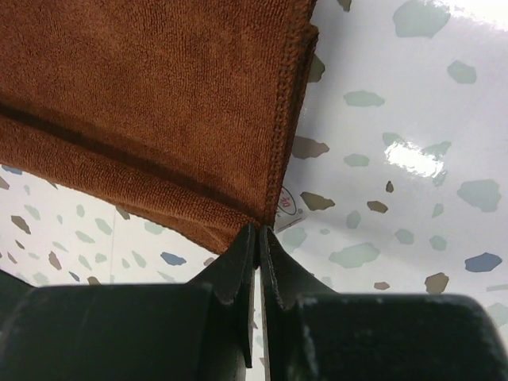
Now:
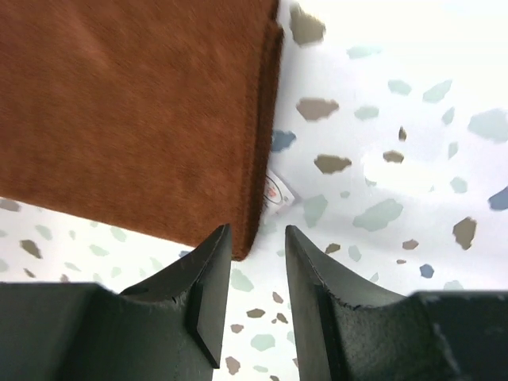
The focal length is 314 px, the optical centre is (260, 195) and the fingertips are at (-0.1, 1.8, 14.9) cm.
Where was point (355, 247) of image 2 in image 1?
[328, 278]
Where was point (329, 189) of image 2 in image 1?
[310, 224]
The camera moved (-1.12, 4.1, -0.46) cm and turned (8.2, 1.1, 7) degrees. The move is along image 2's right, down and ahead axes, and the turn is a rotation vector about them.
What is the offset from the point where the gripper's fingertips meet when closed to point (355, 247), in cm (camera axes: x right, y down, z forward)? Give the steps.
Match in image 1: (328, 278)
Lens distortion: small
Corrected for the turn = (328, 278) rotated by (-8.2, -1.1, -7) degrees = (338, 319)
Parallax in y = 319 − 247 = 72 px
Pixels from centre = 319 − 195 = 124 px
Depth = (focal length × move down − pixels from centre × move ahead) / parallax = (314 × 4.1 − 124 × (-0.46)) / 72 = (1287.4 − (-57.04)) / 72 = 1344.44 / 72 = 18.7 cm
Right of the camera = (x − centre x) × depth / focal length = (355 − 260) × 18.7 / 314 = 5.7 cm
Down from the camera = (y − centre y) × depth / focal length = (247 − 195) × 18.7 / 314 = 3.1 cm
From the fingertips = (right, down, depth) − fingertips = (5.7, 3.1, 18.7) − (-0.1, 1.8, 14.9) = (5.8, 1.3, 3.8) cm
Between the fingers? no
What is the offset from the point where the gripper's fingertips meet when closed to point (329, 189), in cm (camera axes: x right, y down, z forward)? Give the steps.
Match in image 1: (310, 224)
Lens distortion: small
Corrected for the turn = (310, 224) rotated by (-8.2, -1.1, -7) degrees = (311, 264)
Parallax in y = 264 − 189 = 75 px
Pixels from centre = 264 − 195 = 69 px
Depth = (focal length × move down − pixels from centre × move ahead) / parallax = (314 × 4.1 − 69 × (-0.46)) / 75 = (1287.4 − (-31.74)) / 75 = 1319.14 / 75 = 17.6 cm
Right of the camera = (x − centre x) × depth / focal length = (329 − 260) × 17.6 / 314 = 3.9 cm
Down from the camera = (y − centre y) × depth / focal length = (189 − 195) × 17.6 / 314 = -0.3 cm
From the fingertips = (right, down, depth) − fingertips = (3.9, -0.3, 17.6) − (-0.1, 1.8, 14.9) = (4.0, -2.1, 2.7) cm
Between the fingers? no
